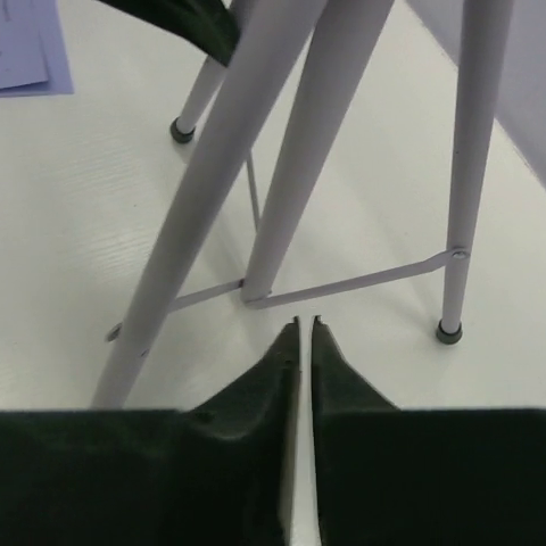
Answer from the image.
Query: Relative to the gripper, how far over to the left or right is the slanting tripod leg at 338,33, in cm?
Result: 1.1 cm right
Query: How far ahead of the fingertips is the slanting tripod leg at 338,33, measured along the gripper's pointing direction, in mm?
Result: ~61 mm
